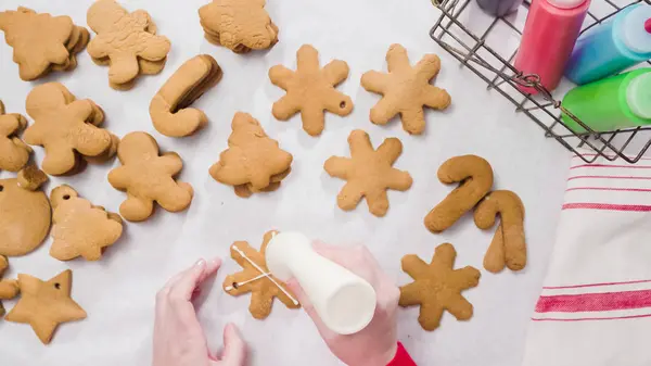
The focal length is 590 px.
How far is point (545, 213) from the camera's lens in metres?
0.79

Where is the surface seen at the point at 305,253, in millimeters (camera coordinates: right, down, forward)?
(-19, 68, 572)

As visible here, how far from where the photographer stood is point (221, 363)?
0.75m

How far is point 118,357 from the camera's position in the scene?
0.80 metres

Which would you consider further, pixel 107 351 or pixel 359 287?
pixel 107 351

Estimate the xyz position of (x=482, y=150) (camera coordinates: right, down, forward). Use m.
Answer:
(0.21, -0.04, 0.81)

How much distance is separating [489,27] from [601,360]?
460 millimetres

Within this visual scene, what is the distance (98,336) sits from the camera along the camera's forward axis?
0.81 metres

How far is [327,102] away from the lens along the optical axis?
31.7 inches

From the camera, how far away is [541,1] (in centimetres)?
62

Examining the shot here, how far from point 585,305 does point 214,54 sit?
605 millimetres

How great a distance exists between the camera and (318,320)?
65 centimetres

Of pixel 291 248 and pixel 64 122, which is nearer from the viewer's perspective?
pixel 291 248

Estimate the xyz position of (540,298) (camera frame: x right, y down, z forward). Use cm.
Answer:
(28, 15, 77)

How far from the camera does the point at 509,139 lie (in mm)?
807

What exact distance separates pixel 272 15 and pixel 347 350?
1.58ft

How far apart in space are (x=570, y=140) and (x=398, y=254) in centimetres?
28

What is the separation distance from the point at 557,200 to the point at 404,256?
0.72 feet

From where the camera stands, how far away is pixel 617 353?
0.75 meters

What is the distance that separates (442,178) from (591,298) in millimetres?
243
